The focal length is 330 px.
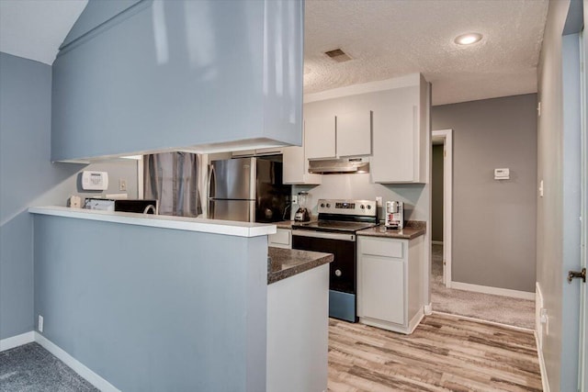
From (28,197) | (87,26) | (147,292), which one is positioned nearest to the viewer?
(147,292)

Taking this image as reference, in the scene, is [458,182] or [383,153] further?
[458,182]

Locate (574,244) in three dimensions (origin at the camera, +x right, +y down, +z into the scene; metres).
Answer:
(1.28, 0.22, 1.49)

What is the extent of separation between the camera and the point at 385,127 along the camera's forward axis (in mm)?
3467

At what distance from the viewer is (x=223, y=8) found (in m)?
1.33

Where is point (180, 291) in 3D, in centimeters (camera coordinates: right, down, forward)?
(-54, 45, 155)

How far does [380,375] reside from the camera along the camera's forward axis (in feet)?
7.63

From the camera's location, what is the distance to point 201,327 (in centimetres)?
146

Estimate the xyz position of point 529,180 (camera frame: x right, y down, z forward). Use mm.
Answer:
(2889, -191, 4004)

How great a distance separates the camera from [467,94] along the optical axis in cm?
404

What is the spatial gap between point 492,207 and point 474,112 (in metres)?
1.28

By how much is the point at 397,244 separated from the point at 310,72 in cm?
191

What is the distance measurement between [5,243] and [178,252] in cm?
184

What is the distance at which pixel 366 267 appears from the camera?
10.5ft

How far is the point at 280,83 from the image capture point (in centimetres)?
130

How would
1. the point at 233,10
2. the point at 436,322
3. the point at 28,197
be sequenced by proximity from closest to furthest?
the point at 233,10
the point at 28,197
the point at 436,322

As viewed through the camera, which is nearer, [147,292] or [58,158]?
[147,292]

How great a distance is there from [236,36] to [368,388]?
2.21m

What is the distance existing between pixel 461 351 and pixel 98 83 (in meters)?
3.31

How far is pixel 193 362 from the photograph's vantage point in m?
1.48

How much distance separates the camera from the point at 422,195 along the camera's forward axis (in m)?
3.58

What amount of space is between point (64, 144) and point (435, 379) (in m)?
3.14
